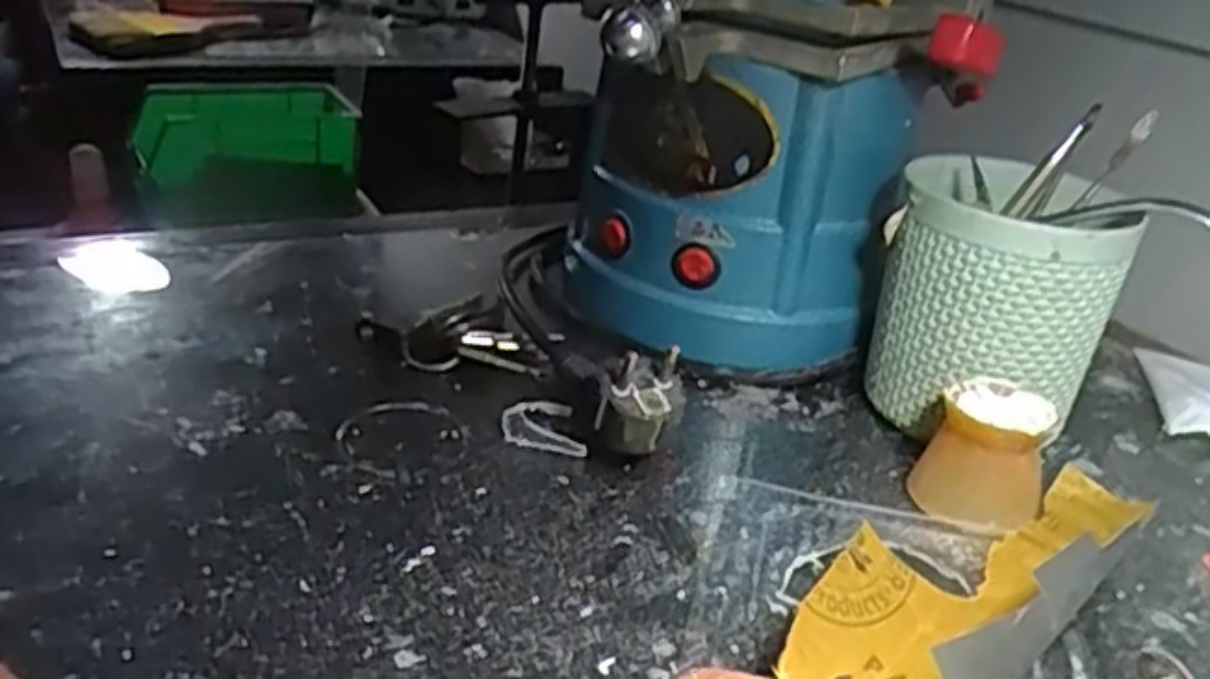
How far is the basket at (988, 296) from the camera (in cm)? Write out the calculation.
Endpoints: (968, 157), (883, 417)
True size: about 12.2 cm
Apparent size = sqrt((968 - 883)^2 + (417 - 157)^2) = 274 px
Focal length: about 1070 px
Depth = focal length * true size / apparent size = 1070 * 12.2 / 274 = 47.6 cm
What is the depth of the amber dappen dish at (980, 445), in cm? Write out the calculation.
Endpoints: (998, 378), (965, 523)
True size: about 5.9 cm
Apparent size = sqrt((998 - 965)^2 + (523 - 378)^2) = 149 px
Depth = focal length * true size / apparent size = 1070 * 5.9 / 149 = 42.4 cm
